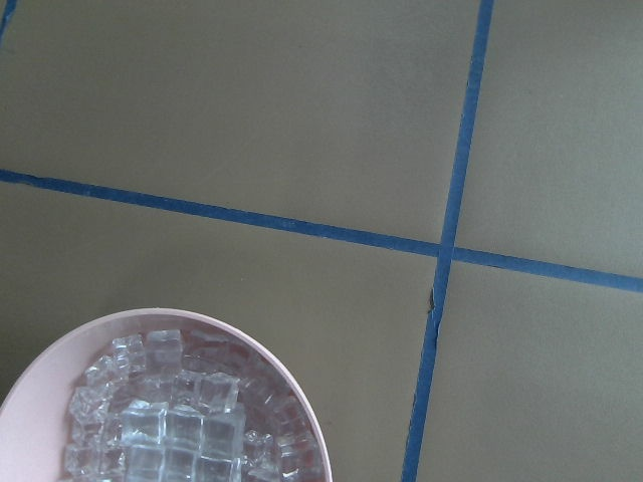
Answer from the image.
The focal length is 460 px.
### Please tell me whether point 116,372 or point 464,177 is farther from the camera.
point 464,177

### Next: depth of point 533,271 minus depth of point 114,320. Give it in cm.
7.3

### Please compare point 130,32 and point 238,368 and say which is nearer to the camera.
point 238,368

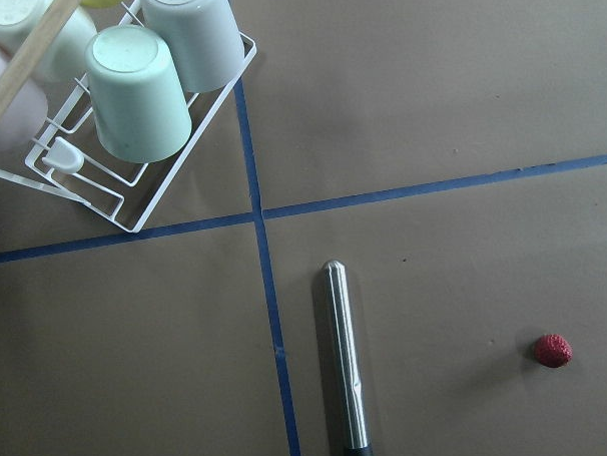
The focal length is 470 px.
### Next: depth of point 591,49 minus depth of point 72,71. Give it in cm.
8.4

